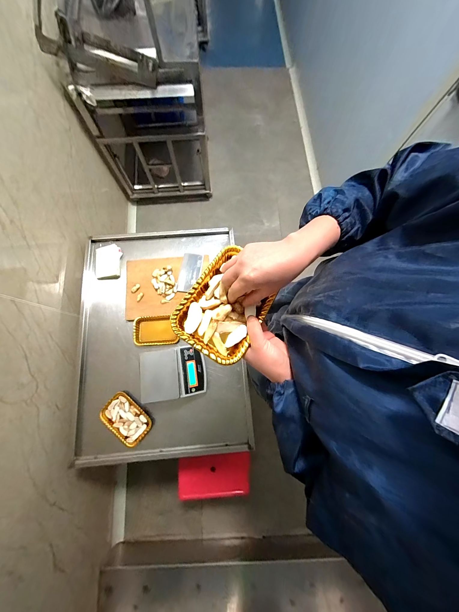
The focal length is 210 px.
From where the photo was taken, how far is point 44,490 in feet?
2.224

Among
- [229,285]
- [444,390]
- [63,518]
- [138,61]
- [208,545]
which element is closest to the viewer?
[444,390]

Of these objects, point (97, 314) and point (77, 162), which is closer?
point (97, 314)

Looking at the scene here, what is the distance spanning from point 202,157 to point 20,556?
1830 mm

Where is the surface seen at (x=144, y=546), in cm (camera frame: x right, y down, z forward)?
(-40.0, 112.7, 97.9)

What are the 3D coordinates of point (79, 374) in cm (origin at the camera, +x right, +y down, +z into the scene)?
(-62.3, 28.5, 86.8)

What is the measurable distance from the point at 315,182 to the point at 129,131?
1.621 metres

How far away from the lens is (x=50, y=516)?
0.679 meters

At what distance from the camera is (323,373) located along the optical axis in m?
0.231

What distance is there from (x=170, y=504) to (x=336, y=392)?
1401 mm

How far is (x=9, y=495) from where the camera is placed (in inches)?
22.92

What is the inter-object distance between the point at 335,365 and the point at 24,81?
1.381m

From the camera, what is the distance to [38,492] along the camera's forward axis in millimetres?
657

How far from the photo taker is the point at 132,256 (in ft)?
3.143

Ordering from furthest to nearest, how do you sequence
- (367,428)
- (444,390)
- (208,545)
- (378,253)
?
(208,545) → (378,253) → (367,428) → (444,390)

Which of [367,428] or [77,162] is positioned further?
[77,162]

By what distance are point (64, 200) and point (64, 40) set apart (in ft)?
1.950

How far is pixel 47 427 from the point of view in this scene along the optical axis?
28.09 inches

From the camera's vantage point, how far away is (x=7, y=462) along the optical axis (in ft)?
1.911

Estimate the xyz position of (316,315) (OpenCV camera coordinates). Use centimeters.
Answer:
(10.8, 1.2, 26.0)

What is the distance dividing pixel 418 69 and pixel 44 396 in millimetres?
1807

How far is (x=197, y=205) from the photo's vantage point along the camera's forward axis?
158.9cm
